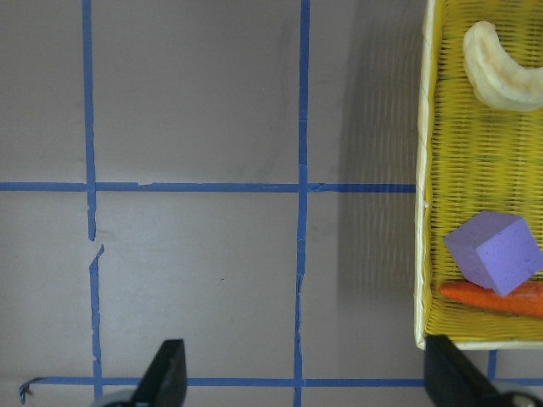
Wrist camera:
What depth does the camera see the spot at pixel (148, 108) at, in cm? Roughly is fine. 45 cm.
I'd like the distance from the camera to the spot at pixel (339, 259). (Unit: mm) 468 mm.
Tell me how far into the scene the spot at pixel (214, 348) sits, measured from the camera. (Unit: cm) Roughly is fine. 48 cm.
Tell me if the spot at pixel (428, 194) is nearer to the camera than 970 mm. Yes.
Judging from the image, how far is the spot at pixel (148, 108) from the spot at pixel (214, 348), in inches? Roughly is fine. 12 in.
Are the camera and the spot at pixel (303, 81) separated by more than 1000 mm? No.
